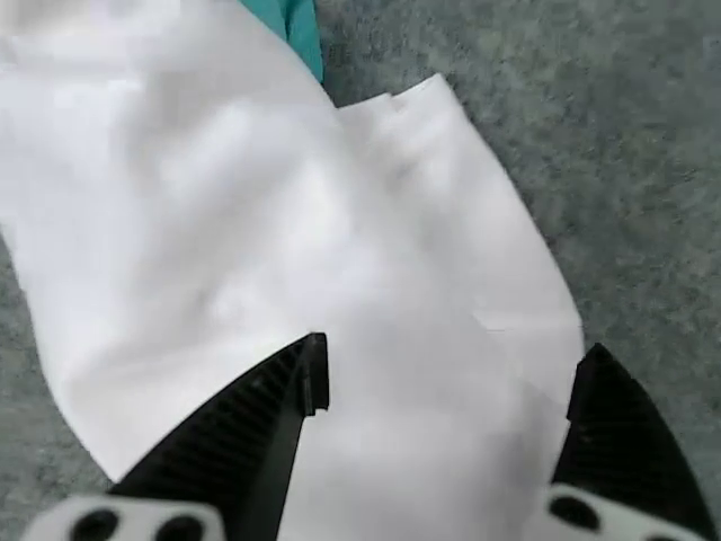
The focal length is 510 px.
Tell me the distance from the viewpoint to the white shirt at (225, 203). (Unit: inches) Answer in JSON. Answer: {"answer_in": 6.2}
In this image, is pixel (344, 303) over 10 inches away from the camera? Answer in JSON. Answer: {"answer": false}
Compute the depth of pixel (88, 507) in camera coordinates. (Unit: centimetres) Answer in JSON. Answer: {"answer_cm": 7.3}
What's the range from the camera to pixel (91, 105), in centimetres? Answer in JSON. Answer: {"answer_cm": 15.3}
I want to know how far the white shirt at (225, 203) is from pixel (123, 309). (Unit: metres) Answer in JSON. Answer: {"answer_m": 0.046}
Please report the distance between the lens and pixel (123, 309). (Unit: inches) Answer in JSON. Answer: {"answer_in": 6.3}
